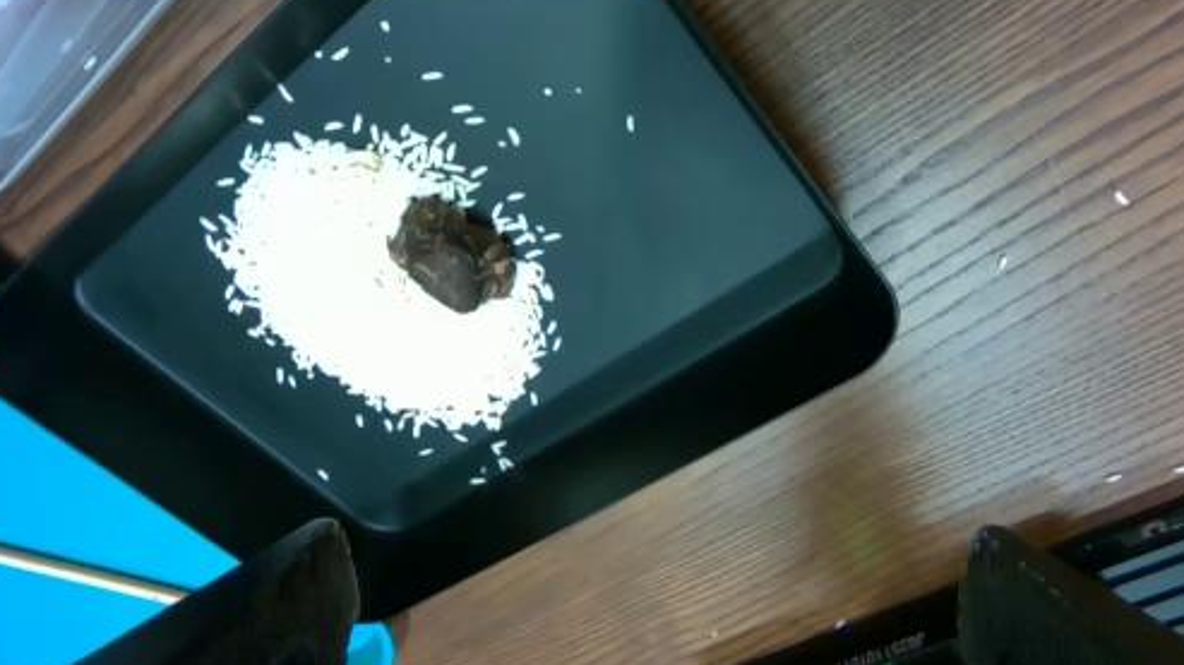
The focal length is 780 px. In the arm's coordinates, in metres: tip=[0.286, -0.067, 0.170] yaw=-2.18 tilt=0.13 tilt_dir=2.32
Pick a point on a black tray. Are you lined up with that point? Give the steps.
Black tray: at (661, 164)
Spot straight below the gripper: (672, 98)
Gap right in the picture ≈ -0.003 m
Gap up in the picture ≈ -0.023 m
Picture right, in the arm's axes = (cos(yaw), sin(yaw)) = (cos(-2.18), sin(-2.18)) = (-0.572, -0.820)
Picture up, in the arm's axes = (-sin(yaw), cos(yaw)) = (0.820, -0.572)
Move = gap right × picture right + gap up × picture up = -0.003 × (-0.572, -0.820) + (-0.023) × (0.820, -0.572) = (-0.017, 0.016) m
New position = tip + move = (0.286, -0.067) + (-0.017, 0.016) = (0.269, -0.051) m
Distance to move = √((-0.017)² + 0.016²) = 0.023 m
Lined up (within 0.02 m)? 0.023 ≥ 0.02, so no
